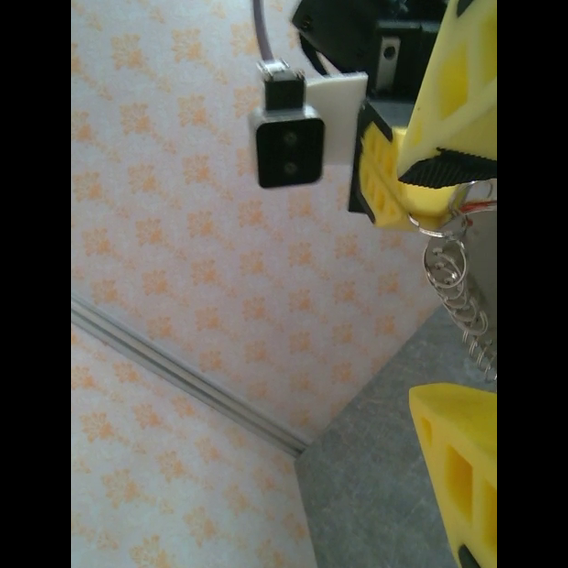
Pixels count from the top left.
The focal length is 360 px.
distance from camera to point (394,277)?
74.6 cm

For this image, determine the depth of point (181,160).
62.5 cm

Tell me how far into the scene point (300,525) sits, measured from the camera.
62.5 cm

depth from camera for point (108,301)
67.5 cm

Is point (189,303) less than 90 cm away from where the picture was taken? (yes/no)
Yes

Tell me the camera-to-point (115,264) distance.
65.8 cm

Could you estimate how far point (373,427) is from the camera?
66.1 cm

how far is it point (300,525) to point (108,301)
53.6 cm

